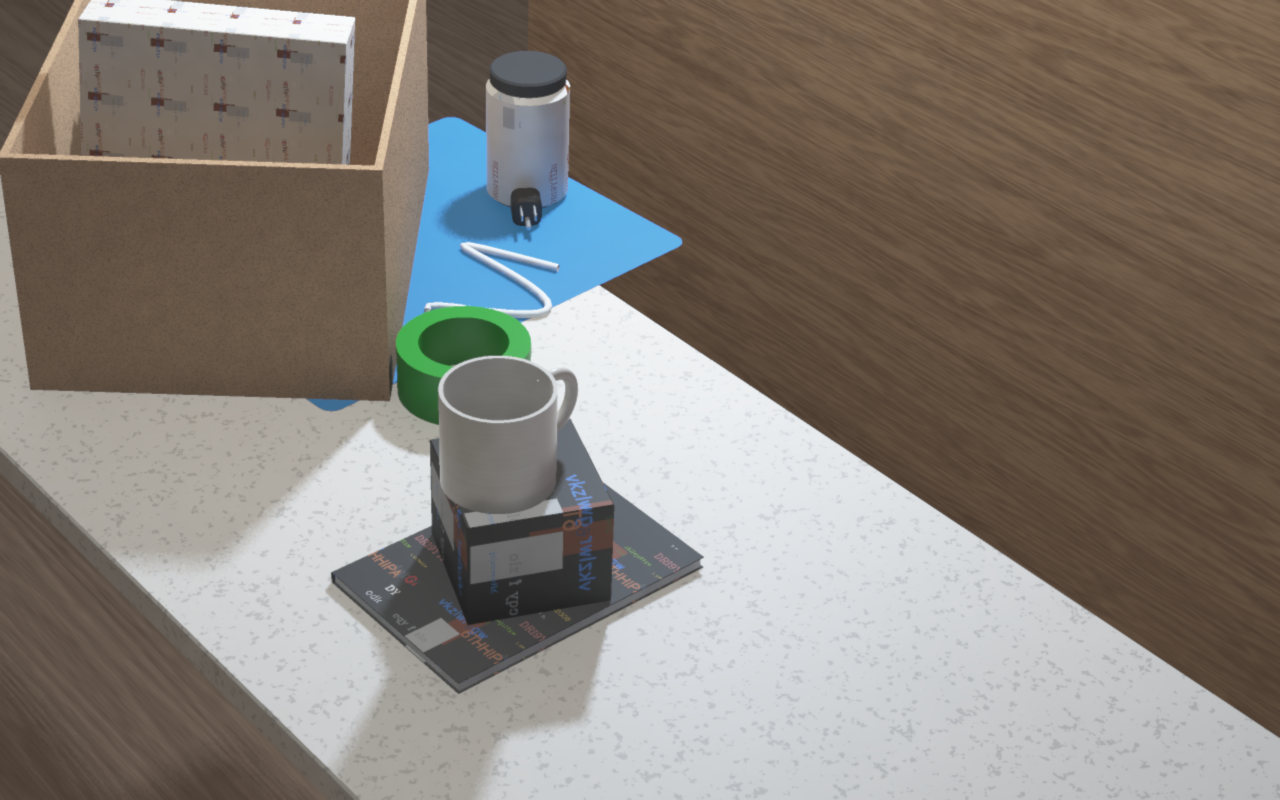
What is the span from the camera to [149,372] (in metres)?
1.918

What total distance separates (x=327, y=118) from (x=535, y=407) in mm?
373

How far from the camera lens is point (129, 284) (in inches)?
73.59

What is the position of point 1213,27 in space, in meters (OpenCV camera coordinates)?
(0.469, -0.304, 1.888)

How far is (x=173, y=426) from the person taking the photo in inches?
74.53

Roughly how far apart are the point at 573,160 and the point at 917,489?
23.15 inches

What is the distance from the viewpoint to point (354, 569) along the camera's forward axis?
1.732 m

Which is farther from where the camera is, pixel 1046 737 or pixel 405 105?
pixel 405 105

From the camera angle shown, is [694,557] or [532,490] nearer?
[532,490]

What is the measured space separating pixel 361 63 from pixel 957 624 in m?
0.841

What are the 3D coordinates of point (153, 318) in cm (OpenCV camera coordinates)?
(-39.7, -6.7, 188.8)

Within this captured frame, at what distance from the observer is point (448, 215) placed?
2.190 meters

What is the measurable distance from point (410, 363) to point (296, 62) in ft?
0.859

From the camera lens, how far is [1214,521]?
2081 millimetres

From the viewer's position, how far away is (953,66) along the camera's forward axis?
2136 mm

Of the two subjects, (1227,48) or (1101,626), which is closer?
(1101,626)

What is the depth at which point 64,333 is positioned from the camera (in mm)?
1897

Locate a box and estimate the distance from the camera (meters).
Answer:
(214, 82), 1.891 meters
